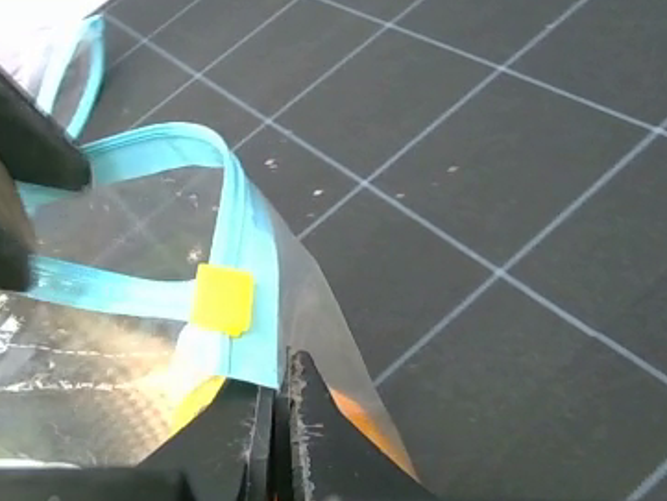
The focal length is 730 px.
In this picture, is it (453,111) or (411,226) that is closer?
(411,226)

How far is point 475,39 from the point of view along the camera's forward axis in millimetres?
459

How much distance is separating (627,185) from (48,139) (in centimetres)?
26.4

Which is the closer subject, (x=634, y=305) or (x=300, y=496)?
(x=300, y=496)

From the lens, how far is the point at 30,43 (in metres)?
0.70

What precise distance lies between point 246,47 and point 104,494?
54.7cm

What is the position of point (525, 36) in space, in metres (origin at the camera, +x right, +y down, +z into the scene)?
(0.114, -0.127, 0.444)

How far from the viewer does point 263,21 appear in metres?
0.57

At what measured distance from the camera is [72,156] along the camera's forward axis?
19.3 cm

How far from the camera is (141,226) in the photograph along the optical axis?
8.11 inches

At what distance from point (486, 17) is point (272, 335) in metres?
0.40

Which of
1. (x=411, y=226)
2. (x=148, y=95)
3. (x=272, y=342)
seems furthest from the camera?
(x=148, y=95)

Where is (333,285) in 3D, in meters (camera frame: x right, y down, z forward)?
(0.000, 0.018, 0.369)

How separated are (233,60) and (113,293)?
399 mm

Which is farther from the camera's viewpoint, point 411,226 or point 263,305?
point 411,226

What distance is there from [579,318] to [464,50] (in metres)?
0.21

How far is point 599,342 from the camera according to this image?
0.986 feet

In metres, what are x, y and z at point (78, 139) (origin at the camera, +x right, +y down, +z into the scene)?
(-0.198, -0.086, 0.555)

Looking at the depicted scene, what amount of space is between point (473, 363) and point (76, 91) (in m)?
0.40

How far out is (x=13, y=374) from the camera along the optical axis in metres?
0.19

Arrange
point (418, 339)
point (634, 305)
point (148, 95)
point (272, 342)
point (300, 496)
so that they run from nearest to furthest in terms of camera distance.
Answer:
point (300, 496) → point (272, 342) → point (634, 305) → point (418, 339) → point (148, 95)

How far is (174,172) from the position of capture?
0.667ft

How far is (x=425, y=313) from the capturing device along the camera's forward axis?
340 millimetres
